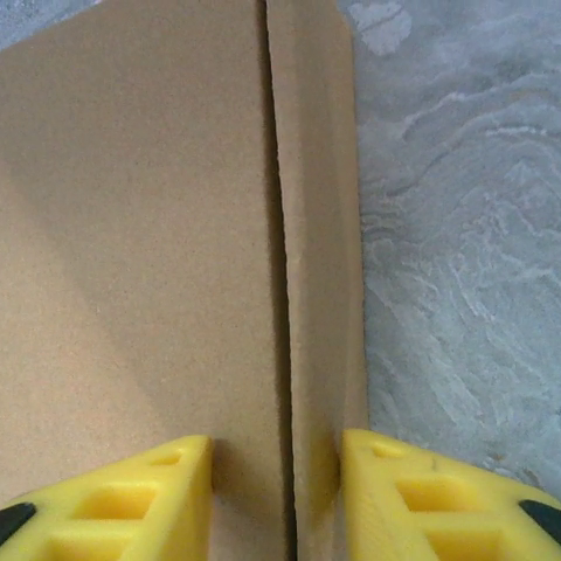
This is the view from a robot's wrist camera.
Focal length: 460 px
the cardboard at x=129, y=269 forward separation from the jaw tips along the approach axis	1.0 in
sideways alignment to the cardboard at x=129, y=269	1.3 in to the left
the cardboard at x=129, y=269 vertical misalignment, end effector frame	1.2 in up
